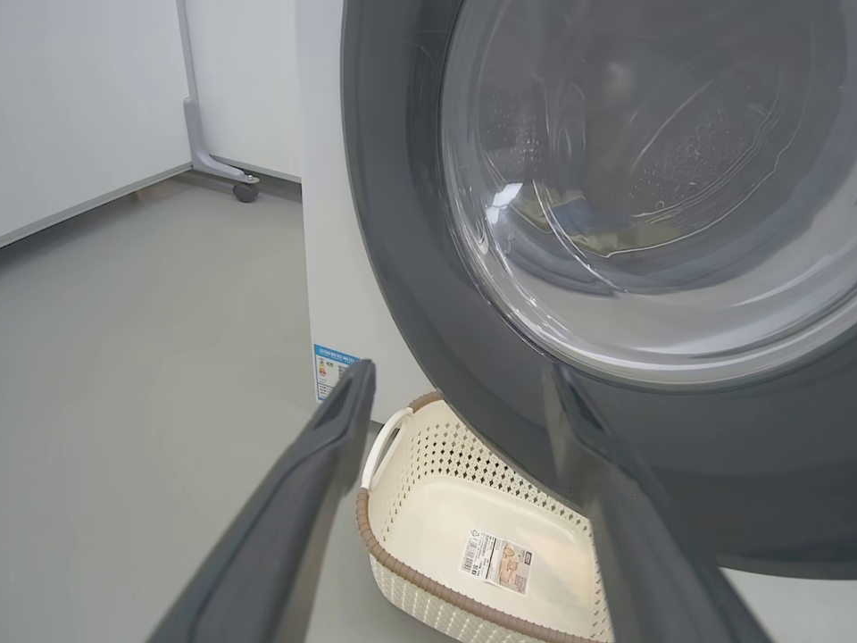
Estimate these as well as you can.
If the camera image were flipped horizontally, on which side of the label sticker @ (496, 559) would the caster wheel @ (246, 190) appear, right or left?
right
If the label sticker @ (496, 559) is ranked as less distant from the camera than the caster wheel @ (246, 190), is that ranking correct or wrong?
correct
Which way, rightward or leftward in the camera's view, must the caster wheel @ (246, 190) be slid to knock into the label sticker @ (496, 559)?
rightward
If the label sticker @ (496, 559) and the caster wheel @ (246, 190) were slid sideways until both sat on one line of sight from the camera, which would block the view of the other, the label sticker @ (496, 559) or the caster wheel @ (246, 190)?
the label sticker
